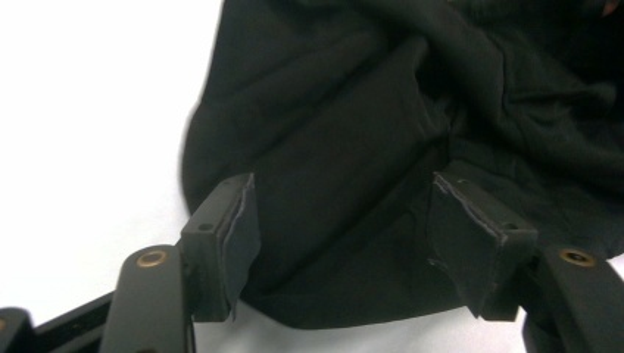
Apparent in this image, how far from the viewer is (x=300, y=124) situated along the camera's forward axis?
6.03 inches

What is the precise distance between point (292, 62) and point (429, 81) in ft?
0.26

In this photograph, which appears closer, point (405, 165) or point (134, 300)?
point (134, 300)

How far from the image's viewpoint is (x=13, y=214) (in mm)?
106

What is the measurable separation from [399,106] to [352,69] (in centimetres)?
3.2

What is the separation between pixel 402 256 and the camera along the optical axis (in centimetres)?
13.9

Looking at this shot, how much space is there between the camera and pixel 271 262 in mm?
120

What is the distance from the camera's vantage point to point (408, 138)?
16.1 centimetres

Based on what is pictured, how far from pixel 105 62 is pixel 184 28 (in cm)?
4.1

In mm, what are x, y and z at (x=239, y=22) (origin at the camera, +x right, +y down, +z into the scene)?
(-37, -79, 163)

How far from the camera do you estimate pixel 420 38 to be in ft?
0.59

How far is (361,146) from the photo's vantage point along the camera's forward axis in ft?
0.51

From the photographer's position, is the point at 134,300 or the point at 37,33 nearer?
the point at 134,300

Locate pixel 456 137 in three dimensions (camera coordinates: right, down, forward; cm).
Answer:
(8.0, -2.2, 17.5)

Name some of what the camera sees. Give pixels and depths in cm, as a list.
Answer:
- dark cloth [339, 111]: 16.1 cm

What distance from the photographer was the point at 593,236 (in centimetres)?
16.9

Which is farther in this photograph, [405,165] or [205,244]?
[405,165]

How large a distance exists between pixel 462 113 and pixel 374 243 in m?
0.10
